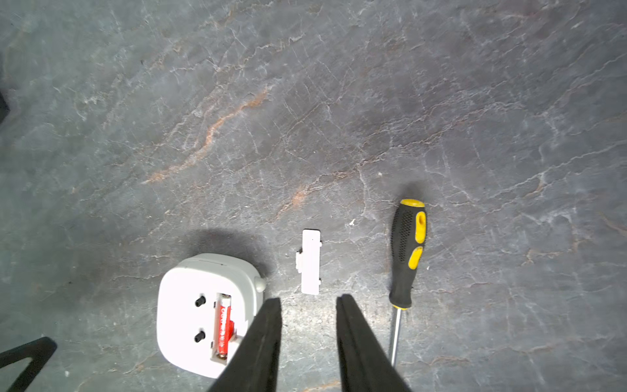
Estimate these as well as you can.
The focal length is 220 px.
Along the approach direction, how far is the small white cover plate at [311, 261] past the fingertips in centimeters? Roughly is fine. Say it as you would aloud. ten centimetres
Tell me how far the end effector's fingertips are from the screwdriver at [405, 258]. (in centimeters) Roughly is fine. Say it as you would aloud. eleven centimetres
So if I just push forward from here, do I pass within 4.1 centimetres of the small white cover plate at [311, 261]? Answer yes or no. no
